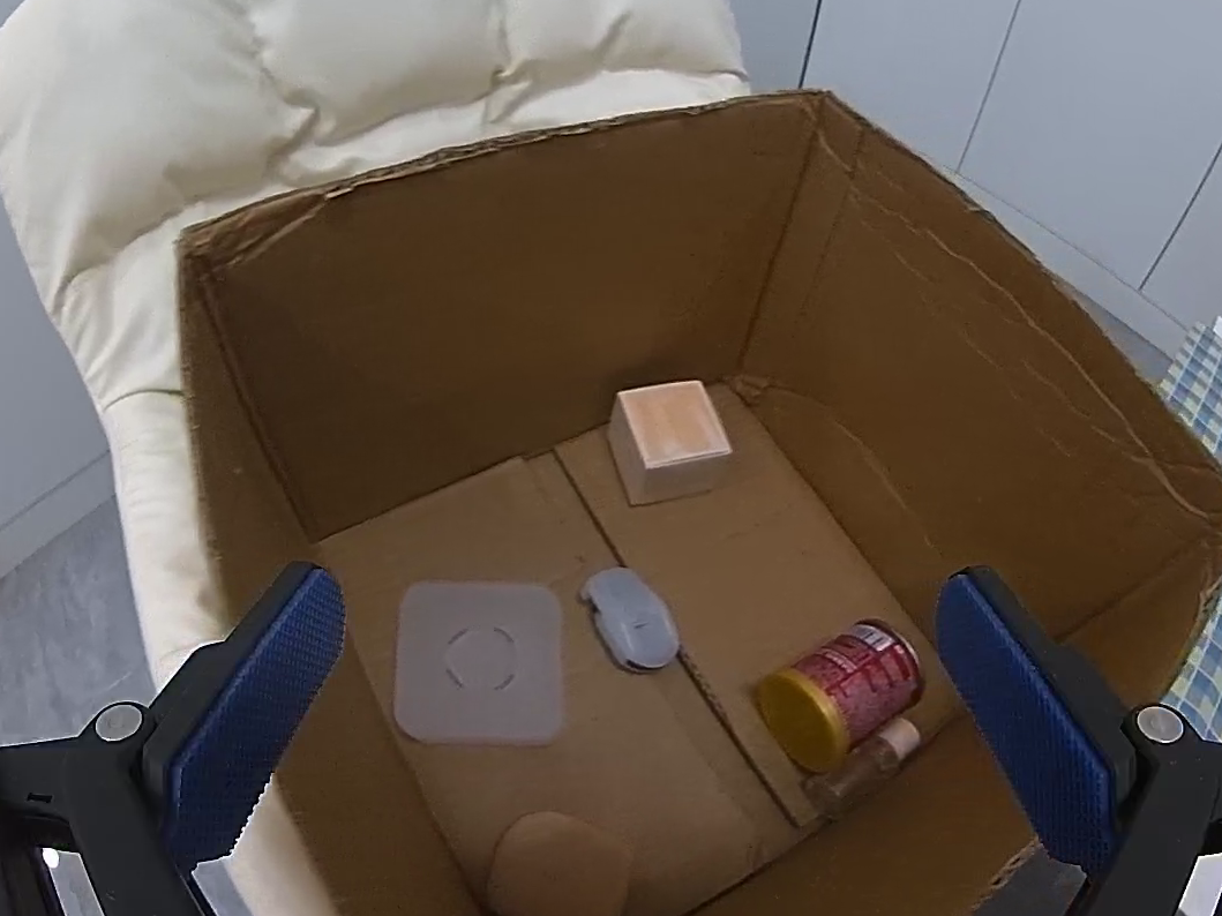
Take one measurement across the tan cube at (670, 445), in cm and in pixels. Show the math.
Physical size: about 6.3 cm
Edges: (657, 385), (681, 496)
Size in pixels = sqrt((681 - 657)^2 + (496 - 385)^2) = 114 px
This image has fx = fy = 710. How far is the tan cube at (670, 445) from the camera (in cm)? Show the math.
Distance = focal length * physical size / size in pixels = 710 * 6.3 / 114 = 39.2 cm
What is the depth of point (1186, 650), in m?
0.14
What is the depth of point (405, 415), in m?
0.32
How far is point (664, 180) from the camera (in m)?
0.31
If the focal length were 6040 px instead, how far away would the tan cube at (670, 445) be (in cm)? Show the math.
Distance = focal length * physical size / size in pixels = 6040 * 6.3 / 114 = 333.8 cm
